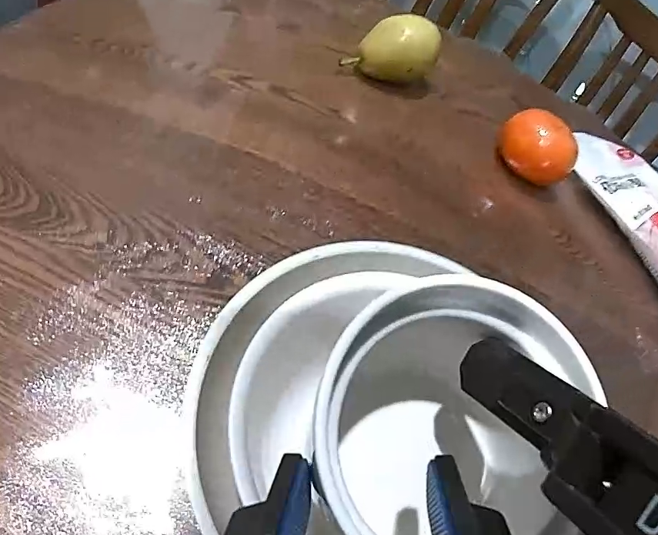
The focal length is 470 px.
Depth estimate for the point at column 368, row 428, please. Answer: 144 mm.
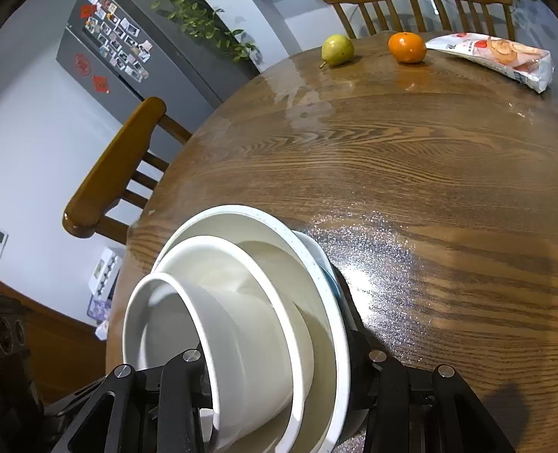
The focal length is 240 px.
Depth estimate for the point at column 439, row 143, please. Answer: 172 mm.
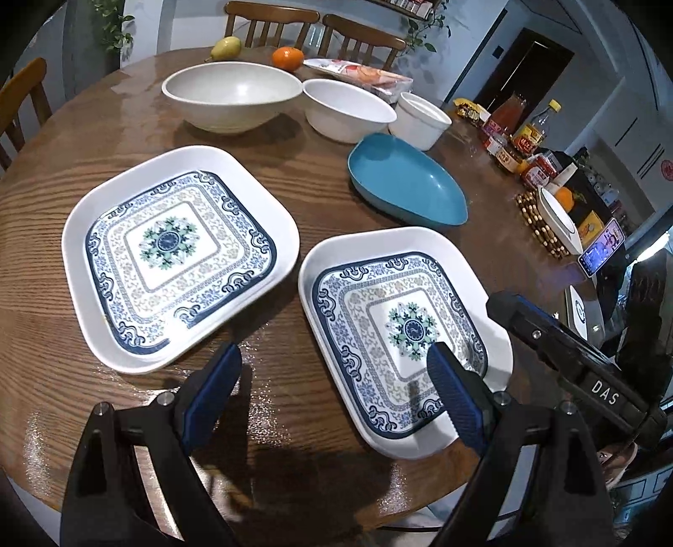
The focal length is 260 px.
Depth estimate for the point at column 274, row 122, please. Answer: 256 mm.
